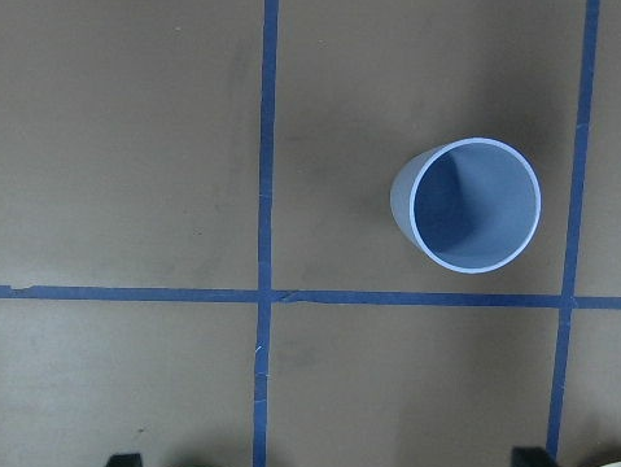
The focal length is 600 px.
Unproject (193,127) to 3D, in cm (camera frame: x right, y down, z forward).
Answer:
(-8.6, -7.8, 44.1)

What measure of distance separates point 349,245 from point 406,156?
8.0 centimetres

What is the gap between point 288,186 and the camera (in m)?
0.453

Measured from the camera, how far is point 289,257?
18.10 inches

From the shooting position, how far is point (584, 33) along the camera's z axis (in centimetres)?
45.9

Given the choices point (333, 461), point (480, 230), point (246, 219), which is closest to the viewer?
point (480, 230)

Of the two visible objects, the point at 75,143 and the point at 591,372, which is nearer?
the point at 75,143

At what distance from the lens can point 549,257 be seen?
48.0cm

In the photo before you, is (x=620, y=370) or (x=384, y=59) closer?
(x=384, y=59)

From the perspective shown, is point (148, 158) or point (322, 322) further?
point (322, 322)

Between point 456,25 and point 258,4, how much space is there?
14.5 cm

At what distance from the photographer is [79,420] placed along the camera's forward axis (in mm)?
460

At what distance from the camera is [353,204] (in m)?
0.460

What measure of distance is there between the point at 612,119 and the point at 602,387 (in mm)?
212

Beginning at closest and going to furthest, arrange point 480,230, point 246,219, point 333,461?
point 480,230
point 246,219
point 333,461

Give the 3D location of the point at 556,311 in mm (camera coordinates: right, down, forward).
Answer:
(194, 62, 485)

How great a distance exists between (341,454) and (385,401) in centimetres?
5.6

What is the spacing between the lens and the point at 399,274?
470 millimetres

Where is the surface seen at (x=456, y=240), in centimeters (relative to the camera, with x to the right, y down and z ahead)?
(10.4, 0.5, 43.4)

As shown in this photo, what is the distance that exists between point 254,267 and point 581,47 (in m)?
0.293

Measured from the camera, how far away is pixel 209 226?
45.1 cm

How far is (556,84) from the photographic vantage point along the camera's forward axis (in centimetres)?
46.3

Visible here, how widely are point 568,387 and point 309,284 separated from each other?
227 mm
